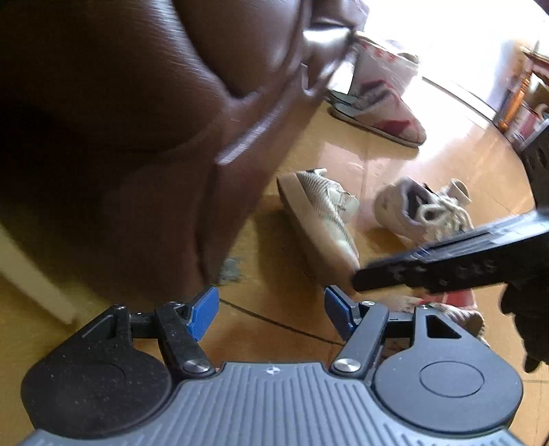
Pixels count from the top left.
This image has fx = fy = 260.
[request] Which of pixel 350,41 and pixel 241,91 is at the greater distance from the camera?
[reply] pixel 350,41
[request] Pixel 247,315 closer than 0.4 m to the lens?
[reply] yes
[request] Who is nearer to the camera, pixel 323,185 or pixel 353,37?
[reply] pixel 323,185
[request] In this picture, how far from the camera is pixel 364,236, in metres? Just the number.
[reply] 0.321
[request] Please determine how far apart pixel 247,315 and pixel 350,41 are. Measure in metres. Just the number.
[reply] 0.691
